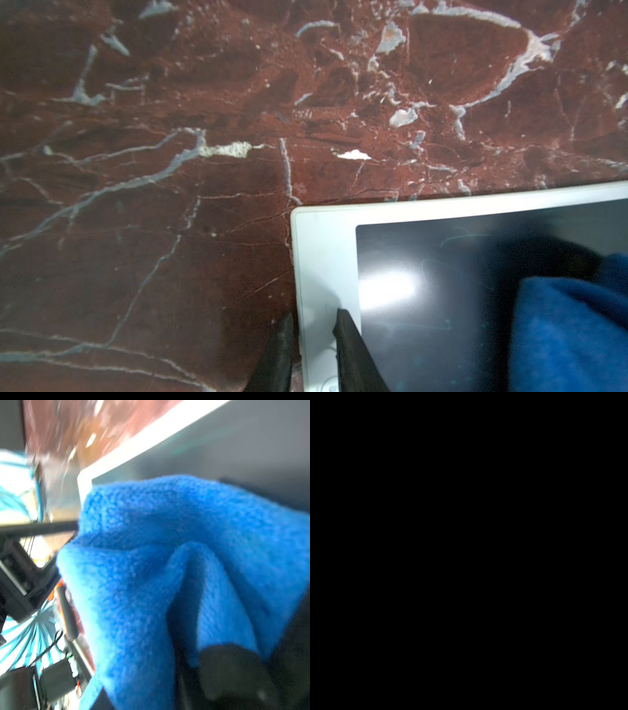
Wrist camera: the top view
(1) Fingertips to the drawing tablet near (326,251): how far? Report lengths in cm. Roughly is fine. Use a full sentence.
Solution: The distance from the fingertips to the drawing tablet near (326,251) is 3 cm.
